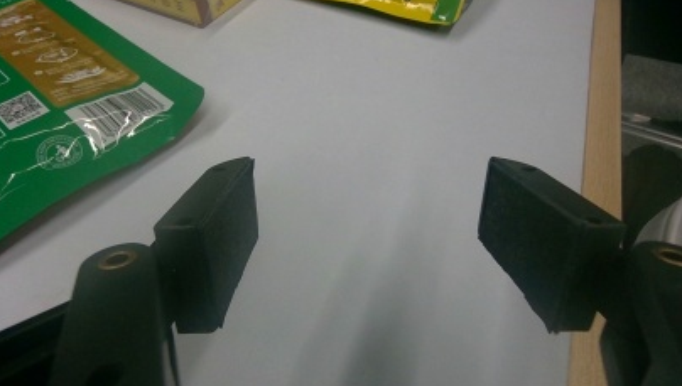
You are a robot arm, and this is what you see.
What distance separates the point at (387, 98) from the camera?
About 8.1 inches.
Please determine whether the point at (284, 115) is closer to the camera than the point at (368, 235). Yes or no?
No.
If you stretched a string from the point at (284, 115) straight to the point at (454, 48), how long would it be?
About 4.9 inches.
